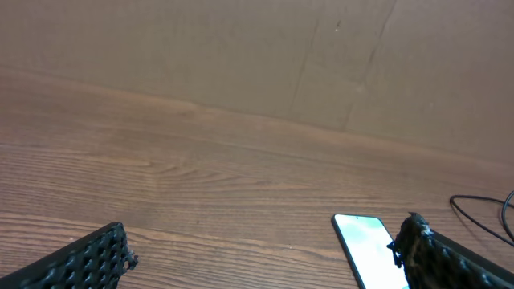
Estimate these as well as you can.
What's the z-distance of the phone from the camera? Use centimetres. 34 cm
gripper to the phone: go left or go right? right
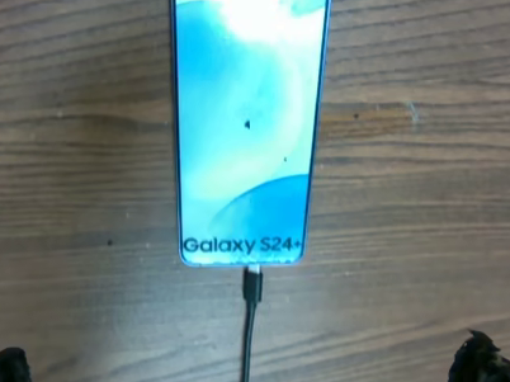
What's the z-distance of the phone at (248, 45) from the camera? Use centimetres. 20 cm
